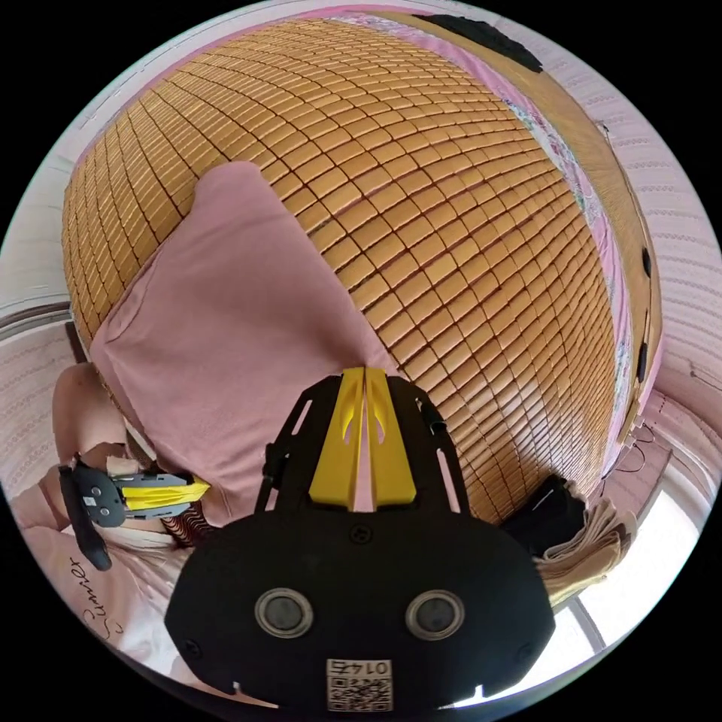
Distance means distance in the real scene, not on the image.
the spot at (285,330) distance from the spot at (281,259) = 58 mm
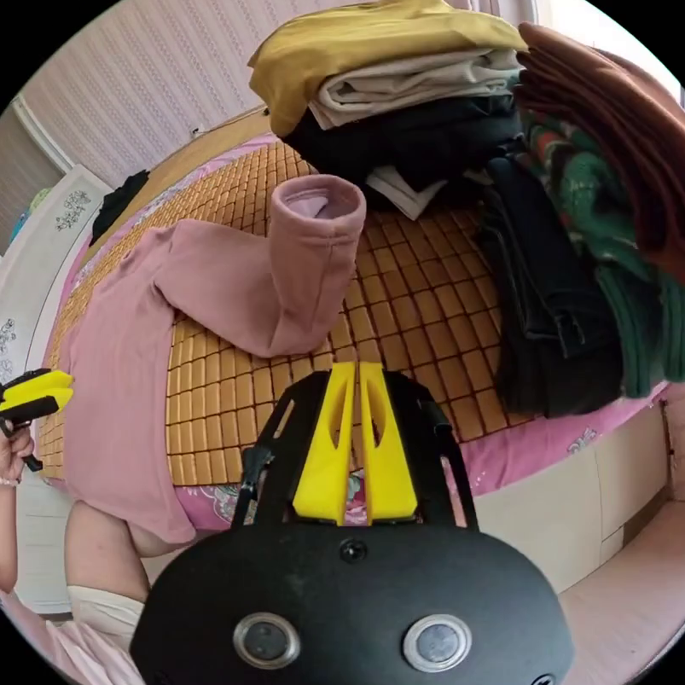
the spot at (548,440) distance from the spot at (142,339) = 593 mm
